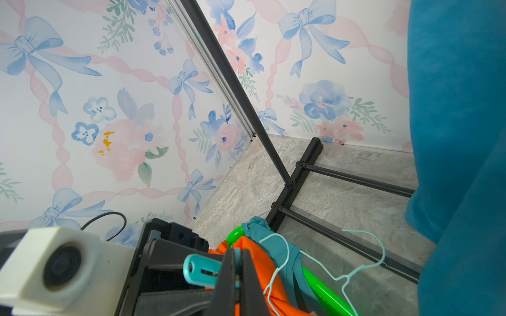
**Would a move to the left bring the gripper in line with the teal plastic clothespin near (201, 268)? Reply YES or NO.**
YES

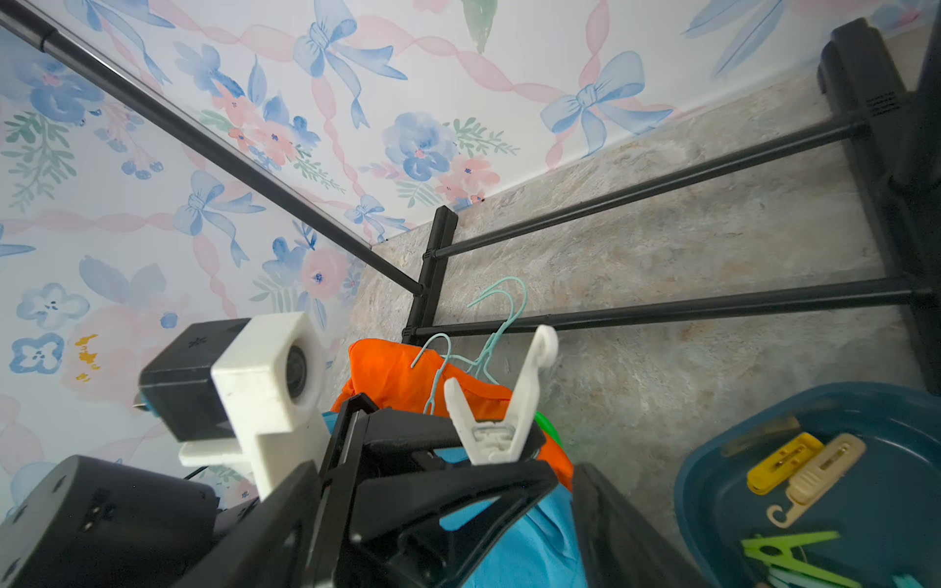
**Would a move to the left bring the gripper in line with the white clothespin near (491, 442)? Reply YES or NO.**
NO

